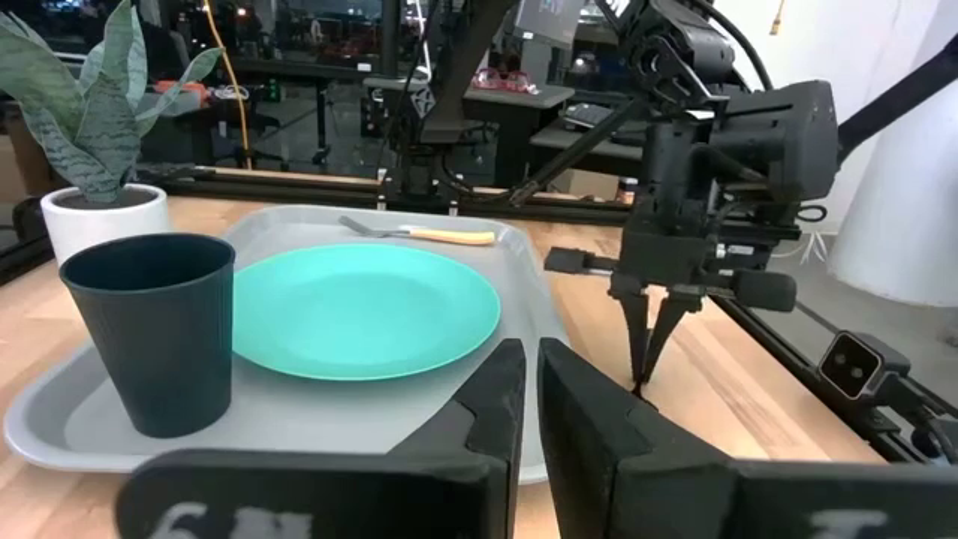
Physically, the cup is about 12.0 cm in length.
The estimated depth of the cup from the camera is 27.3 cm.
